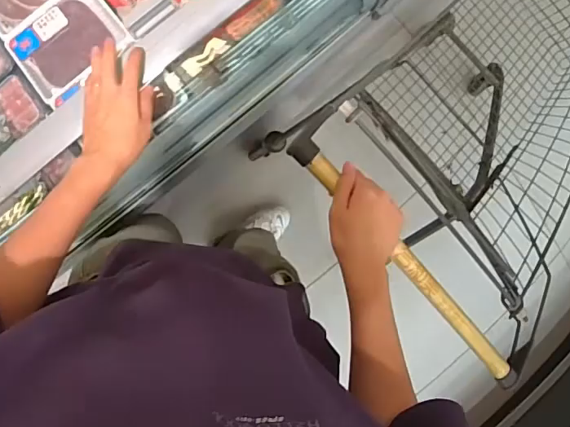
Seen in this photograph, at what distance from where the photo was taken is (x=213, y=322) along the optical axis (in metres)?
0.377

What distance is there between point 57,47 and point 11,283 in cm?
64.2

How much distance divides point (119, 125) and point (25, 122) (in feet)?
1.545

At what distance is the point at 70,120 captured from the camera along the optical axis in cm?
67.4

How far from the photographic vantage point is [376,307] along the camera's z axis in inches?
22.87

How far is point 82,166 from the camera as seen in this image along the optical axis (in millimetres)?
515

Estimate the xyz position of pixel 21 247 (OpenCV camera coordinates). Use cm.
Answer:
(-25.2, 4.2, 43.9)

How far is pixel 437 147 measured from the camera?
46.73 inches

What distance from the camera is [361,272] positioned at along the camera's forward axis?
1.916ft

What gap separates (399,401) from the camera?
20.86 inches

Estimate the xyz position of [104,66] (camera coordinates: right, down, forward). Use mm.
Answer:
(-224, -181, 574)

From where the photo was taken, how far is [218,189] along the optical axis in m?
1.501

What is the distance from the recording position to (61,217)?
18.52 inches

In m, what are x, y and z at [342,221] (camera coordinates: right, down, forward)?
(0.068, 0.011, 0.594)
